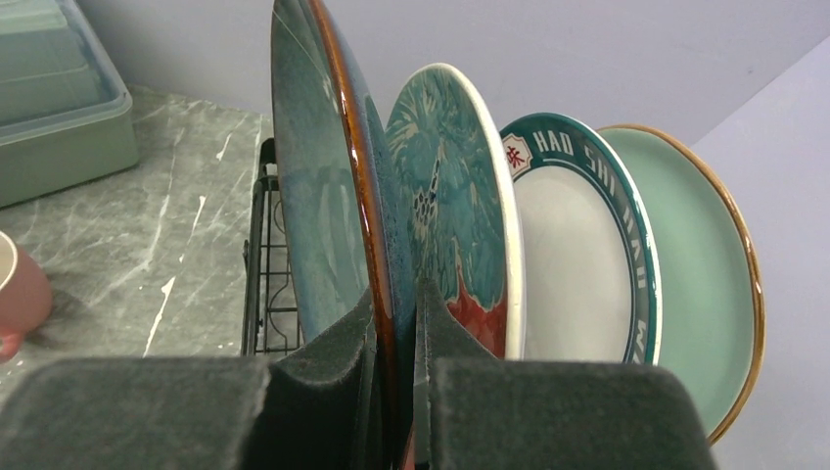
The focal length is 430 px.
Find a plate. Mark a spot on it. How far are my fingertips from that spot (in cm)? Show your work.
Where the fingertips would meet: pixel (406, 286), depth ~ 14.9 cm
Plate: pixel (713, 298), depth ~ 19.2 cm
Forward = object depth - fingertip depth = 19.2 - 14.9 = 4.3 cm
Right of the fingertips ~ 13.8 cm
Down from the fingertips ~ 1.1 cm
Distance = sqrt(forward**2 + right**2 + down**2) = sqrt(4.3**2 + 13.8**2 + 1.1**2) = 14.5 cm
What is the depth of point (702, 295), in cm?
19.7
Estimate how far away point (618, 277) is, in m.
0.190
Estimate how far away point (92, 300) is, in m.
0.444
